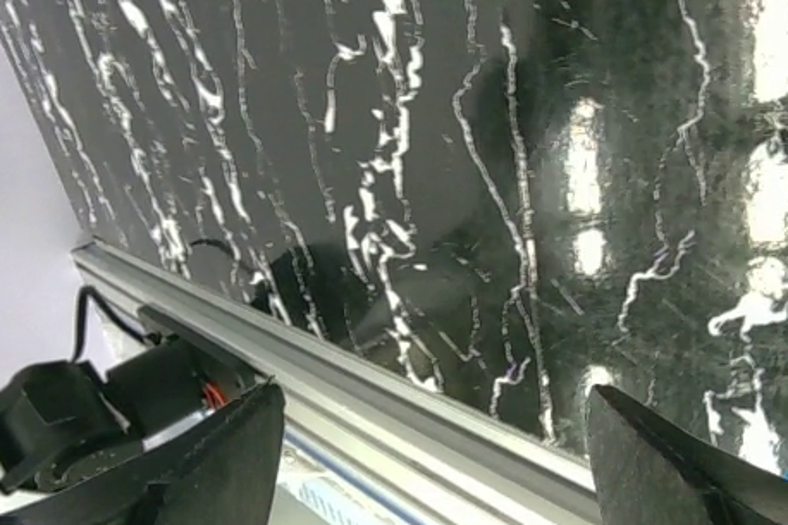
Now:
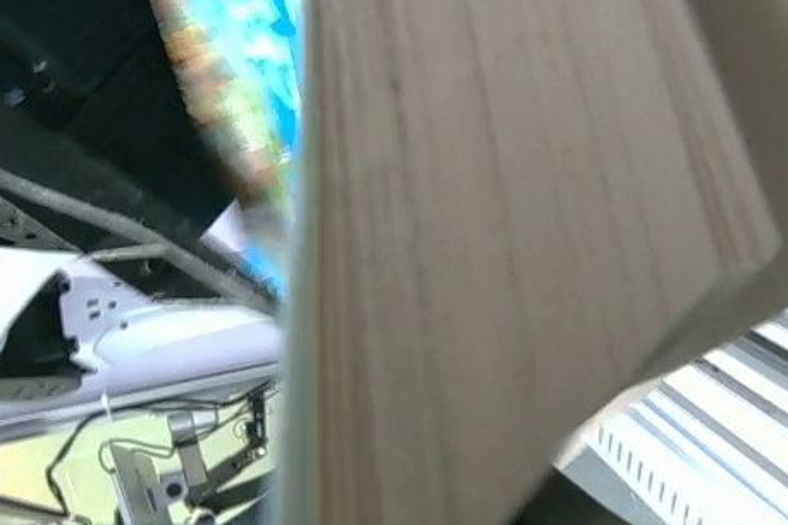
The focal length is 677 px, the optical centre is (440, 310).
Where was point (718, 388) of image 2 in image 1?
[446, 494]
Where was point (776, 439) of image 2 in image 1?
out of view
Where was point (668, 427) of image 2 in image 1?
out of view
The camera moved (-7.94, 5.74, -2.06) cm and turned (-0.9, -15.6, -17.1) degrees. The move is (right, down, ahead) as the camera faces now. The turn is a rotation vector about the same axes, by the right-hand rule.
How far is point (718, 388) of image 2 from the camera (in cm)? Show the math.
In image 1: (446, 494)
Lens distortion: small
With the camera's turn undone = (446, 494) rotated by (0.9, 15.6, 17.1) degrees = (577, 509)
Shift in x = 577 - 718 = -141 px
Pixels from centre = 577 - 440 = 137 px
Depth = (focal length × move right - pixels from centre × move ahead) / shift = (677 × (-7.94) - 137 × (-2.06)) / (-141) = (-5375.38 - (-282.22)) / (-141) = -5093.16 / (-141) = 36.1 cm
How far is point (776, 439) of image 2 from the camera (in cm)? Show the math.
In image 1: out of view, so can't triangulate
Depth by eye ≈ 32.1 cm
